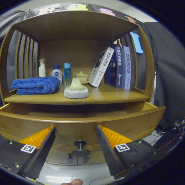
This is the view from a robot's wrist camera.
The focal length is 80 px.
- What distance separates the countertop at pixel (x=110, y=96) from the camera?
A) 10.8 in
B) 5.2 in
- A
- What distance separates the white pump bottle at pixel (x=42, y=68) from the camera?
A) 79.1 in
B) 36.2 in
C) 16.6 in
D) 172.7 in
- C
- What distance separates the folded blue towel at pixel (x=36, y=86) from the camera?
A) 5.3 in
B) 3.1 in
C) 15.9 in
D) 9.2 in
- D
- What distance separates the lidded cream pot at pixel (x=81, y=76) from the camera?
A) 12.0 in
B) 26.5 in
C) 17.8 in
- C
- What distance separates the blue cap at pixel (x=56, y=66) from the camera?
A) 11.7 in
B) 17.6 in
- B
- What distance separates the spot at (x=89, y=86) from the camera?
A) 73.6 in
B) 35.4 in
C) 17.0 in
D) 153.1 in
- C
